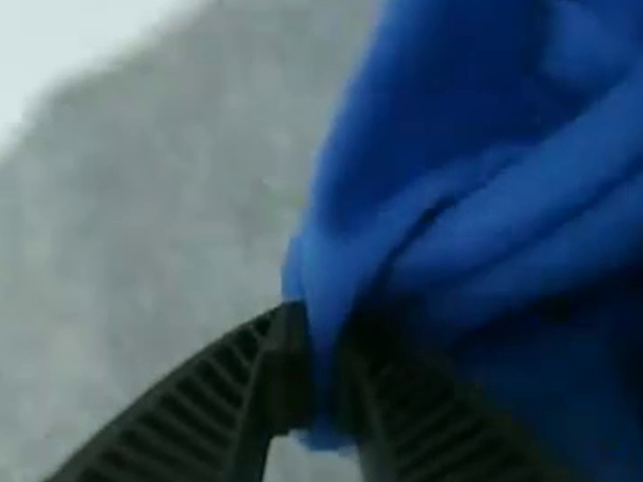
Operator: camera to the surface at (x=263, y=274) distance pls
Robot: 0.235 m
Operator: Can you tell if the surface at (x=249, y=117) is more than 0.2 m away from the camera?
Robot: Yes
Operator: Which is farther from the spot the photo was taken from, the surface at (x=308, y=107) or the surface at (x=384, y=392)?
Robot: The surface at (x=308, y=107)
